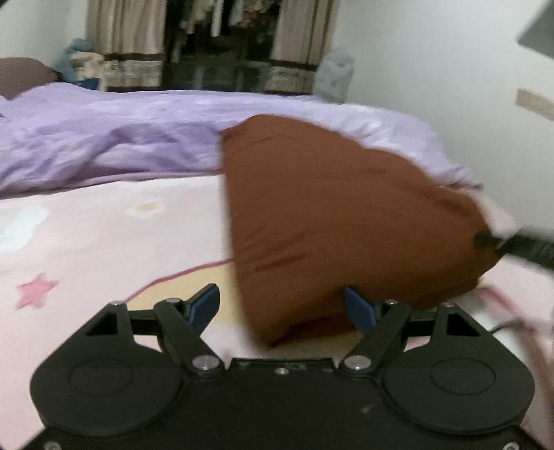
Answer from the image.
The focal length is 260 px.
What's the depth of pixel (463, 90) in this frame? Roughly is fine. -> About 108 centimetres.
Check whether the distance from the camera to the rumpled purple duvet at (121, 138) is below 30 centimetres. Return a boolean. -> False
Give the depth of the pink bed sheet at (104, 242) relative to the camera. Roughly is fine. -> About 23 centimetres.
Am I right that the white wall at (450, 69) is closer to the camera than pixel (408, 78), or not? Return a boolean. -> True
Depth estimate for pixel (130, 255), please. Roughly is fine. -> About 22 centimetres.
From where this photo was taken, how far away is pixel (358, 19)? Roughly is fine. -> About 183 centimetres.
